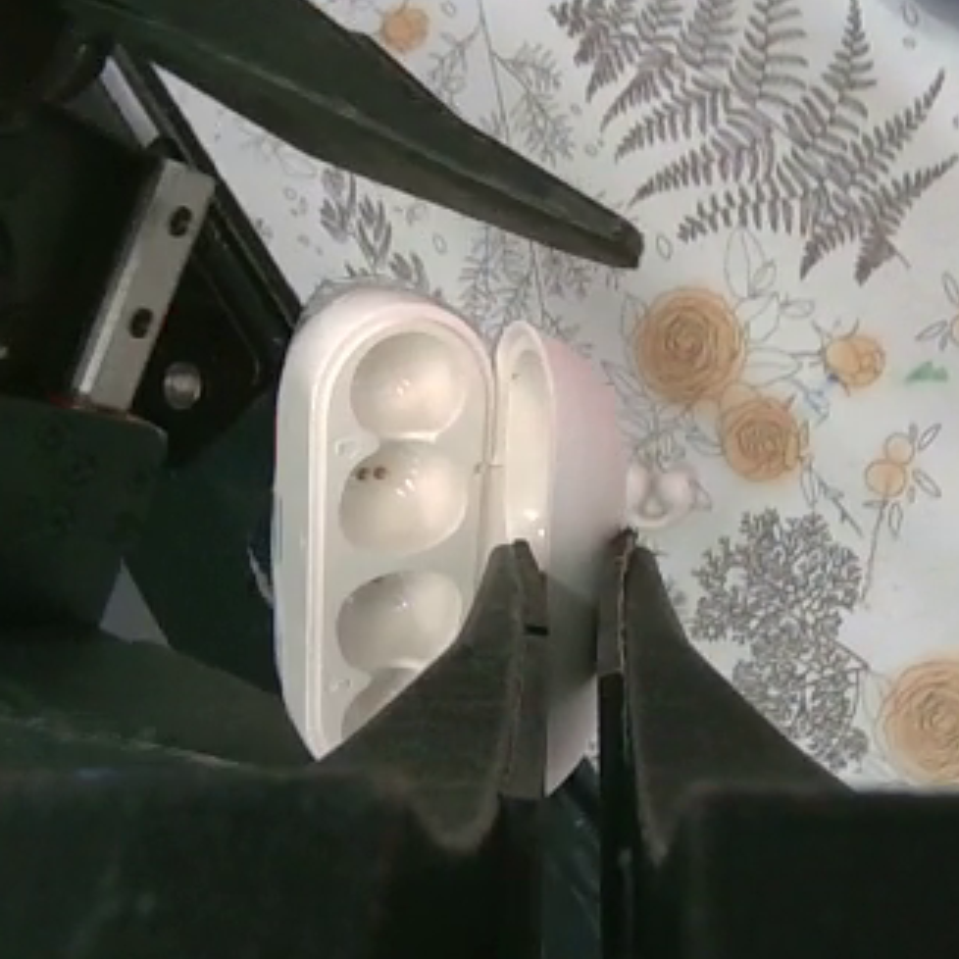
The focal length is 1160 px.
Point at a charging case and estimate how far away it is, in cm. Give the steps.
Pixel: (430, 451)
Edge pixels: (273, 510), (608, 557)
Size in pixels = sqrt((608 - 273)^2 + (557 - 510)^2) = 338 px
Actual size ≈ 4.5 cm
Depth = focal length * actual size / size in pixels = 1160 * 4.5 / 338 = 15.4 cm
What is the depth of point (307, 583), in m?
0.145
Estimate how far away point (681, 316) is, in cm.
39.7
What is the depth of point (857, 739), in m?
0.363
